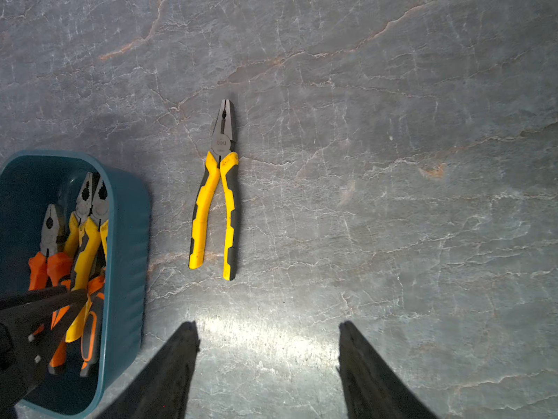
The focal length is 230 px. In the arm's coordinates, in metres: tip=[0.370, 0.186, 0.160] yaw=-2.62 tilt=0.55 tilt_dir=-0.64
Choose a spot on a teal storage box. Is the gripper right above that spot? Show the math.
Teal storage box: at (40, 178)
Where the gripper would land: (300, 262)
Error right in the picture ≈ -0.310 m
Error up in the picture ≈ 0.085 m
Picture right, in the arm's axes = (cos(yaw), sin(yaw)) = (cos(-2.62), sin(-2.62)) = (-0.867, -0.498)
Picture up, in the arm's axes = (-sin(yaw), cos(yaw)) = (0.498, -0.867)
Move = error right * picture right + error up * picture up = -0.310 * (-0.867, -0.498) + 0.085 * (0.498, -0.867) = (0.311, 0.081) m
Target = tip + move = (0.370, 0.186) + (0.311, 0.081) = (0.681, 0.267) m
Distance to move = sqrt(0.311^2 + 0.081^2) = 0.321 m
Lined up (within 0.02 m)? 0.321 >= 0.02, so no
